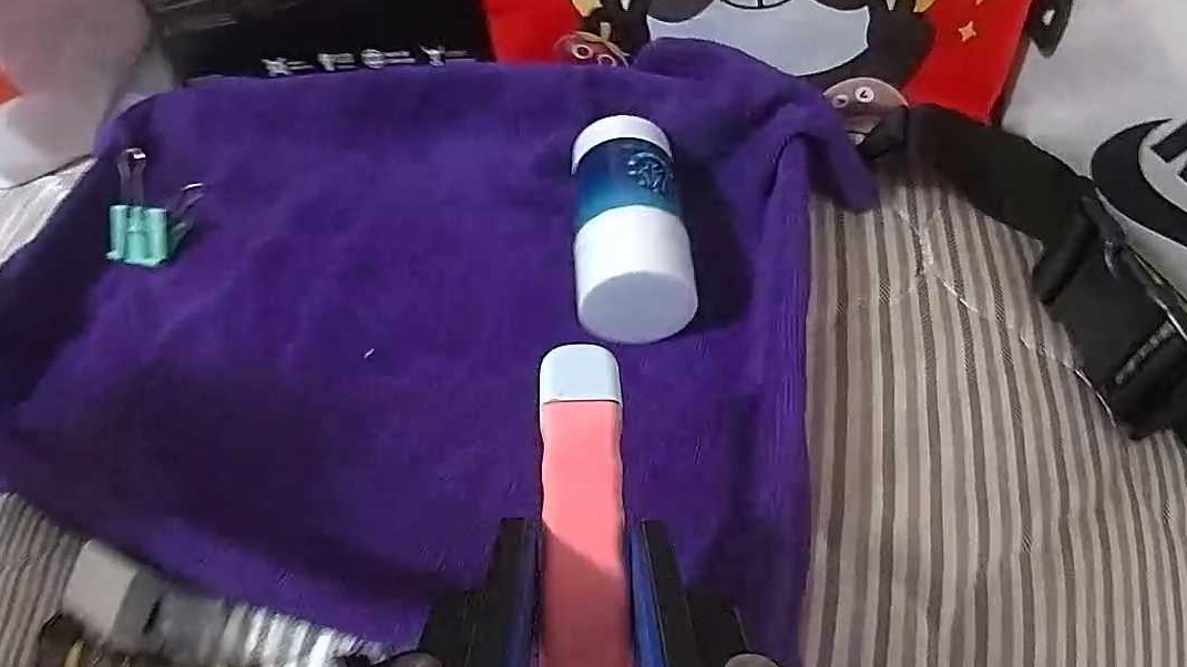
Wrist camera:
1. Which horizontal direction in the frame leads the teal binder clip to the blue-and-white bottle?
Right.
2. How must the teal binder clip @ (141, 234) translate in the camera frame (left/right, up/down, forward/back) to arrive where the pale cap @ (581, 375) is? No need to be exact.
20 cm right; 6 cm down; 13 cm back.
3. Quick check: is the blue-and-white bottle narrow enough for fingers that open to 2 cm?
No.
4. To get the pale cap @ (581, 375) to the blue-and-white bottle, which way does it have to go in the frame: down or up?
Up.
